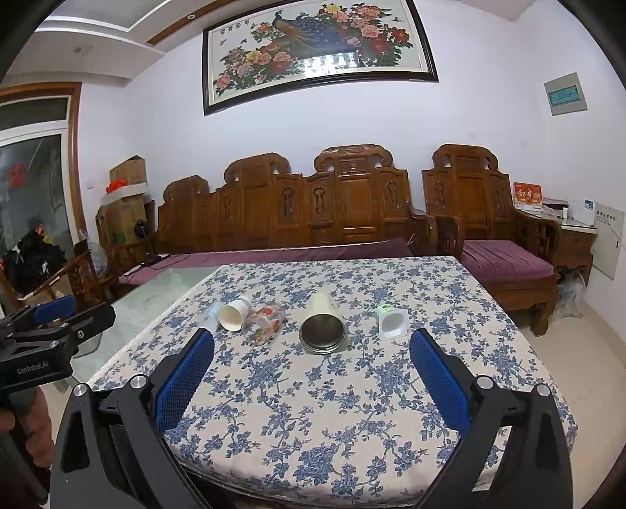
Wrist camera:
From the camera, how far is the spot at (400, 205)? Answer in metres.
1.451 m

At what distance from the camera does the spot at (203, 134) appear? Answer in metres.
1.642 m

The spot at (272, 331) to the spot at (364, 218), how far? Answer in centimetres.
118.4 cm

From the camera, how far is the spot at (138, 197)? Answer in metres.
1.752 m

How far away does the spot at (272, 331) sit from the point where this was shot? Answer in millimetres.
502 mm

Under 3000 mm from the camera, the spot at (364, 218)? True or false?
True

